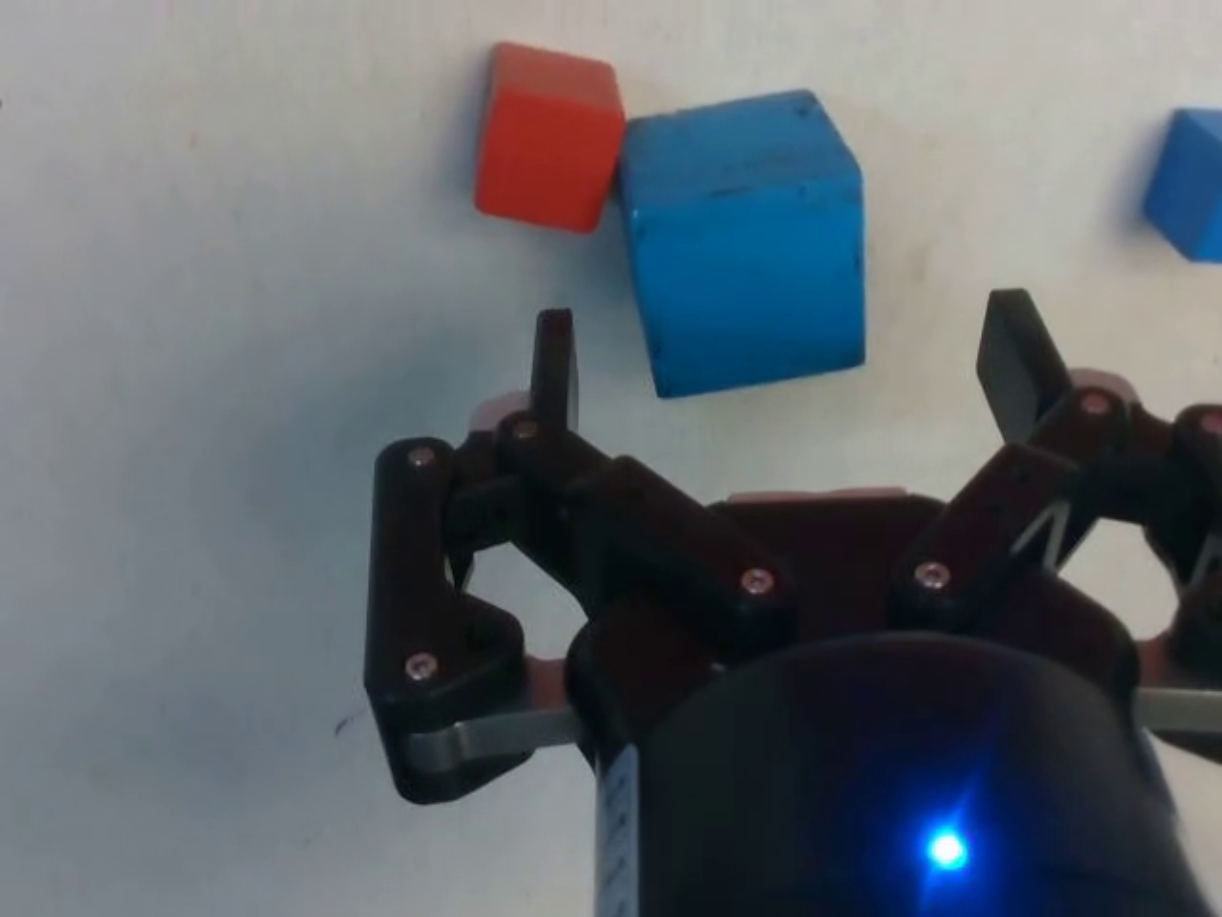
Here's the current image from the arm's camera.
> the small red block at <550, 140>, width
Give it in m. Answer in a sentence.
The small red block at <550, 140> has a width of 0.030 m.
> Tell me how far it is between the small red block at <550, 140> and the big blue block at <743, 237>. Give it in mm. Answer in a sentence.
From the small red block at <550, 140> to the big blue block at <743, 237> it is 47 mm.
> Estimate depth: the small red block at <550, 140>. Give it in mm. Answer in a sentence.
The small red block at <550, 140> lies at roughly 254 mm from the camera.
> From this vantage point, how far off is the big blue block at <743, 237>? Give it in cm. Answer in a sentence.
Relative to the camera, the big blue block at <743, 237> sits at a depth of 25.0 cm.
